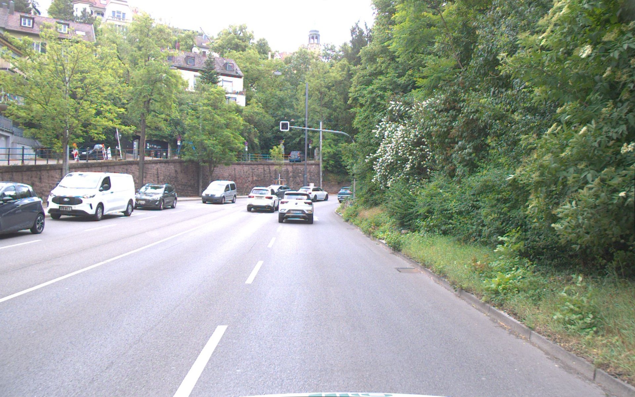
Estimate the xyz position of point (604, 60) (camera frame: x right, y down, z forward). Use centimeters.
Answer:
(290, -132, 549)

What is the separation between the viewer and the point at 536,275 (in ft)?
24.5

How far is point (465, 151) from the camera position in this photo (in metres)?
13.4

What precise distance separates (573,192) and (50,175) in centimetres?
3287

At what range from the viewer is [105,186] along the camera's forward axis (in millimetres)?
23942

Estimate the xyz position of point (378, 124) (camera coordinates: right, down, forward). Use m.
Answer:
(2.51, -3.02, 24.07)

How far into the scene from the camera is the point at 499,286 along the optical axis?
738 cm

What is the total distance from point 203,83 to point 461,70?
225ft

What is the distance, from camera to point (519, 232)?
8710 mm

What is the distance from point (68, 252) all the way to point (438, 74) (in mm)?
10656

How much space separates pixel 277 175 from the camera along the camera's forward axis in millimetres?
67434

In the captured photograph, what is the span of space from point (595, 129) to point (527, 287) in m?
2.51

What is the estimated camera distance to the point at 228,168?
60.7 metres

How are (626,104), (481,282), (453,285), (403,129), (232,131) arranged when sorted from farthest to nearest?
(232,131) → (403,129) → (453,285) → (481,282) → (626,104)

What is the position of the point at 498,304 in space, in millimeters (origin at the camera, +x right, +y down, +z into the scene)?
(2374, 1406, 7217)

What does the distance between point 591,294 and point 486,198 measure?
486 cm

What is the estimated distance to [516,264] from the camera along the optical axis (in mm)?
8179

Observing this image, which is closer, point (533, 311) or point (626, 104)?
point (626, 104)

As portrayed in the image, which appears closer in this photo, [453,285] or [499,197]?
[453,285]

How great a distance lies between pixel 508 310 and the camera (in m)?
6.90

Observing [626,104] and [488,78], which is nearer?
[626,104]

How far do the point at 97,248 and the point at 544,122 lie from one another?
1121 centimetres

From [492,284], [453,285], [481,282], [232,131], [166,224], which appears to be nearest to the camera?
[492,284]
